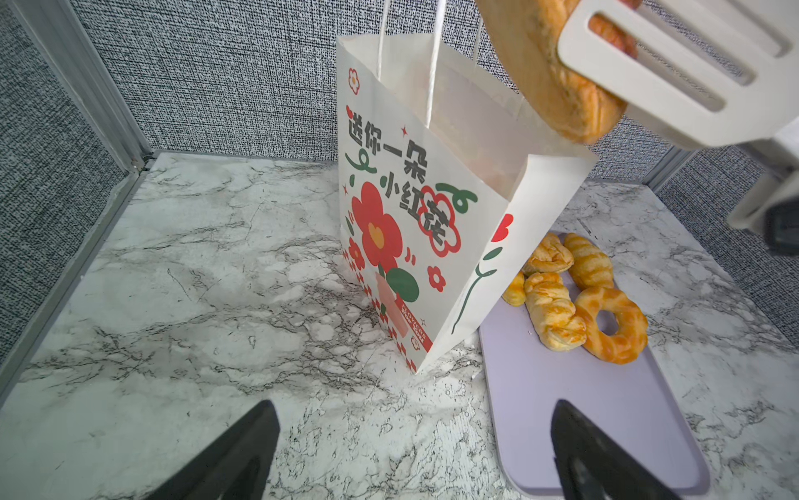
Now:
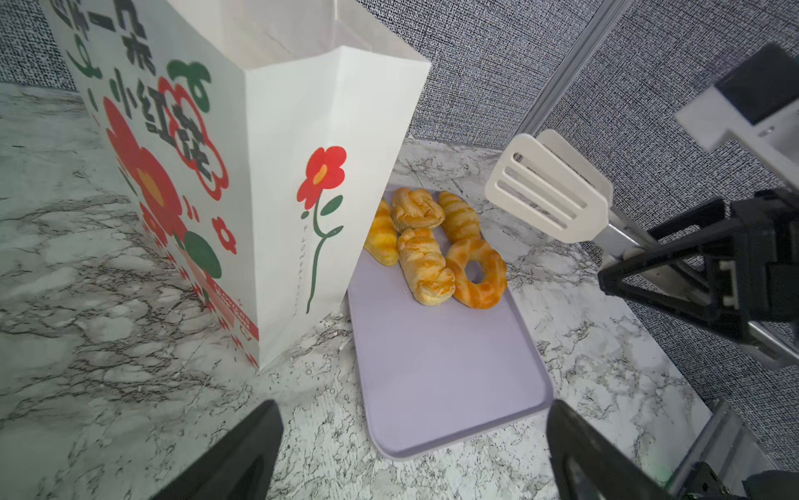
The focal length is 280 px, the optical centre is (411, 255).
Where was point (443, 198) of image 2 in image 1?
[570, 241]
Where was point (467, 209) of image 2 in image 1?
[598, 254]
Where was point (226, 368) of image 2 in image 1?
[389, 376]
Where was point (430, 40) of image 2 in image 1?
hidden
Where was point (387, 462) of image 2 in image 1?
[515, 494]
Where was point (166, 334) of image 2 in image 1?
[352, 341]
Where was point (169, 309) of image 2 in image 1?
[353, 323]
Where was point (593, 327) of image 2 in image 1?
[773, 412]
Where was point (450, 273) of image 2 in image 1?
[581, 321]
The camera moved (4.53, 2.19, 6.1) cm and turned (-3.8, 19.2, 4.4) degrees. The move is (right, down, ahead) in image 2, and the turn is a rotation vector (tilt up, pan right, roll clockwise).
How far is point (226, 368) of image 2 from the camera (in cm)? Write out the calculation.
In image 1: (389, 376)
Lens distortion: small, but non-square pixels can throw off triangulation
Depth by eye ≈ 26.6 cm
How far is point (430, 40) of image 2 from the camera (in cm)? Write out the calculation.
In image 1: hidden, so can't triangulate
Depth by eye ≈ 55.2 cm
